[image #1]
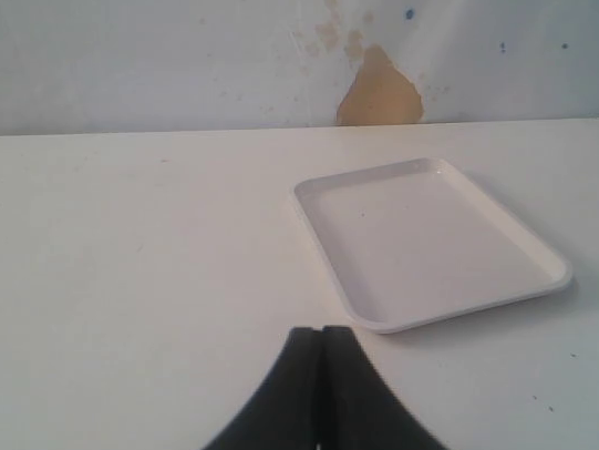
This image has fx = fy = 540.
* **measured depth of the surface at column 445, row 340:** 38.5 centimeters
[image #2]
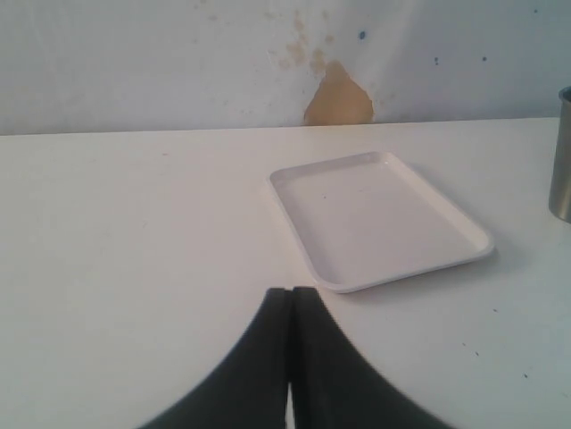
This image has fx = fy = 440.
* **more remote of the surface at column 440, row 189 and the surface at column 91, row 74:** the surface at column 91, row 74
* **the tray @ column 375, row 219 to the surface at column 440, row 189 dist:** 10.7 centimeters
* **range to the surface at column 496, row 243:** 44.3 centimeters
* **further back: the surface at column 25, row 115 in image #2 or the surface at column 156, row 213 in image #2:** the surface at column 25, row 115 in image #2
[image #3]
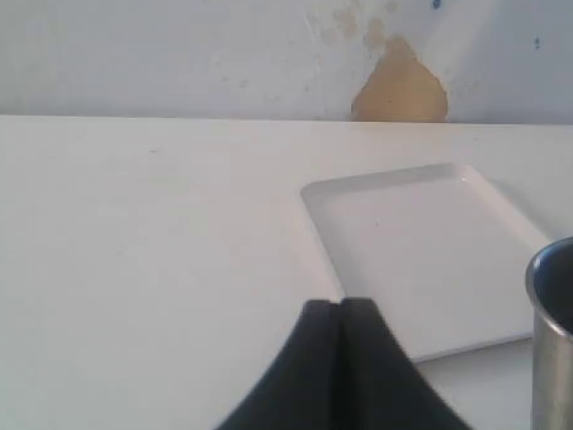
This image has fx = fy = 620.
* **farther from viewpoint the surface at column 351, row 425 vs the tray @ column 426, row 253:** the tray @ column 426, row 253
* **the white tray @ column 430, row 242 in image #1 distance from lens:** 48.9 centimeters
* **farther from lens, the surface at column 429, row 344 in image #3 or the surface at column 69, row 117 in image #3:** the surface at column 69, row 117 in image #3
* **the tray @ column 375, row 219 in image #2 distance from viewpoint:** 49.1 centimeters
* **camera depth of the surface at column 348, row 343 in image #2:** 8.5 centimeters
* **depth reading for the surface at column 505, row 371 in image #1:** 35.8 centimeters
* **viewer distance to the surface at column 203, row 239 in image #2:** 47.5 centimeters
